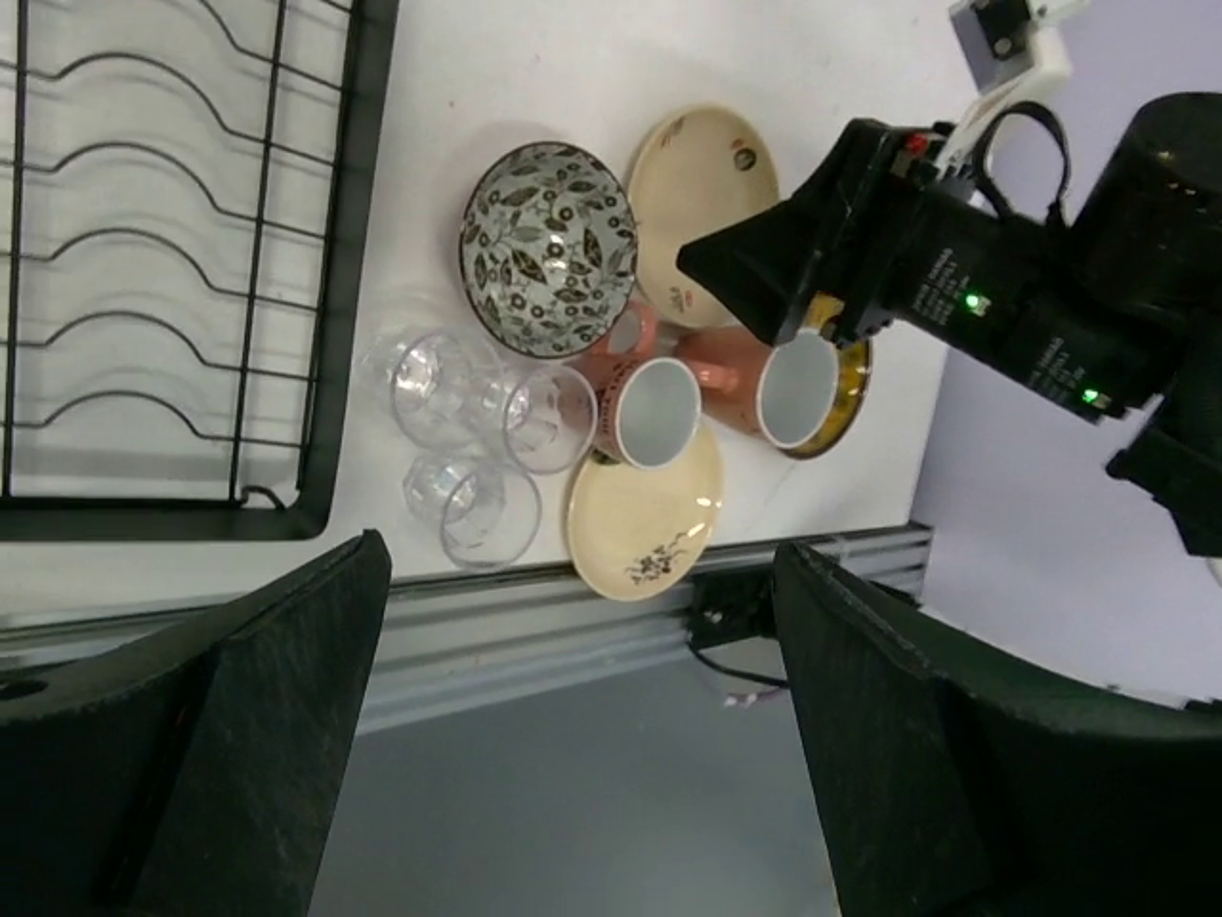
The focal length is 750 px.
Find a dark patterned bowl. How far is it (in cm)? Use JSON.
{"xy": [548, 228], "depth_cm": 45.8}
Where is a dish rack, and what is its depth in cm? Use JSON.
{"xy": [188, 142], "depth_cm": 32.7}
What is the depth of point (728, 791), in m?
0.760
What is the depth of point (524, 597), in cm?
53.5
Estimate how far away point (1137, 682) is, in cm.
72.0
